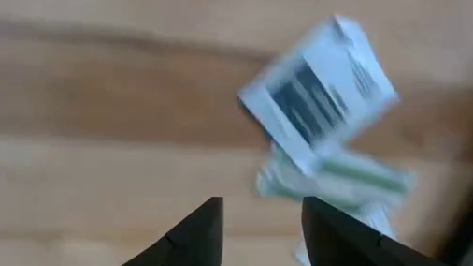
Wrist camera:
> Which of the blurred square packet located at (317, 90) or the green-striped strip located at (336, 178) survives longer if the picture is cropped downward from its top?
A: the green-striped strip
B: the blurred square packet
A
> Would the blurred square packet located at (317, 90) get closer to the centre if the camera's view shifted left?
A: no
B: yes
A
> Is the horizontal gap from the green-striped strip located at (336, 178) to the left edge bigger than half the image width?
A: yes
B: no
A
